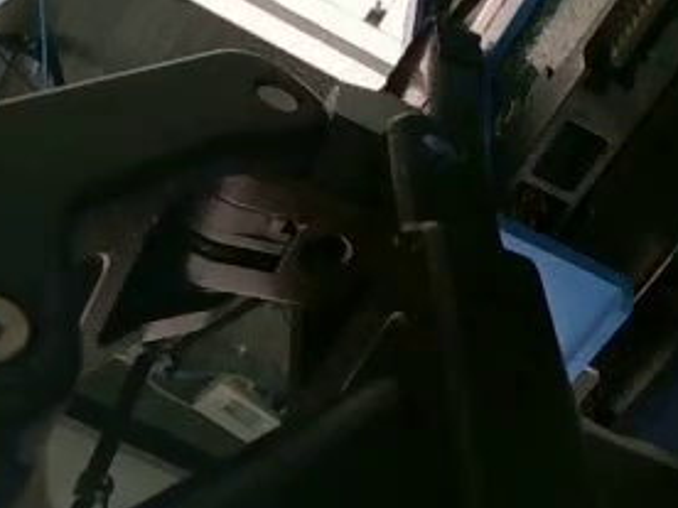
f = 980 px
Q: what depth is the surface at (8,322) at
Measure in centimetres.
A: 7.4cm
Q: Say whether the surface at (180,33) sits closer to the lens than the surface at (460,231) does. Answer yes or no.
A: No
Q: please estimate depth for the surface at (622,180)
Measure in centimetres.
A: 12.0cm
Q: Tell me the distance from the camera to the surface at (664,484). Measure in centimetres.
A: 8.7cm
